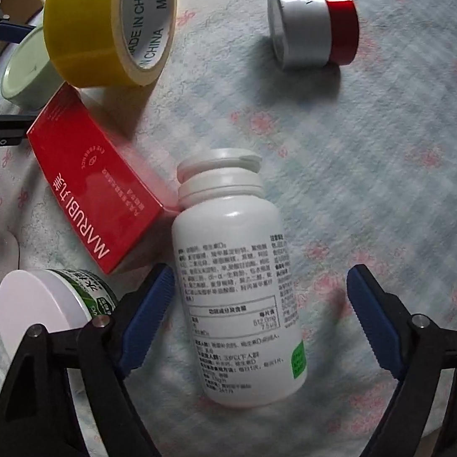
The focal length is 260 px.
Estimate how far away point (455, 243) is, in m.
0.138
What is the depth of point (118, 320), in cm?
7.4
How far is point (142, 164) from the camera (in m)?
0.126
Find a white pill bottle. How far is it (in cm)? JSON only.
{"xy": [237, 291], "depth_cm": 8.9}
